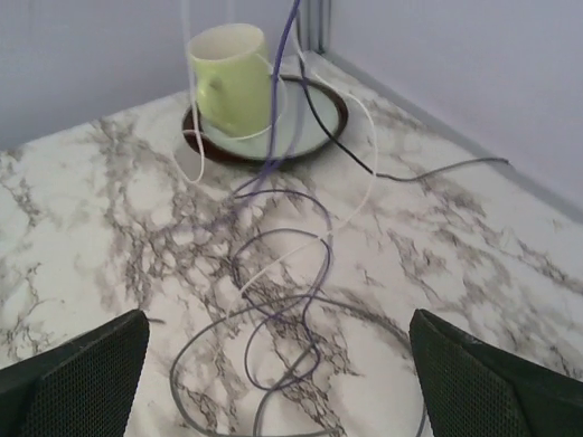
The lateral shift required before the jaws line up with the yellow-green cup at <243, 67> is 0.039 m to the left.
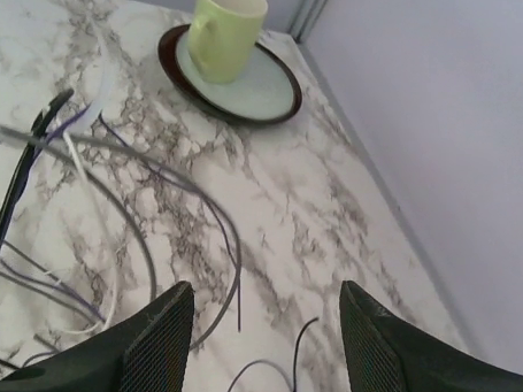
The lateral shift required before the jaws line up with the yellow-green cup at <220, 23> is 0.057 m to the left.
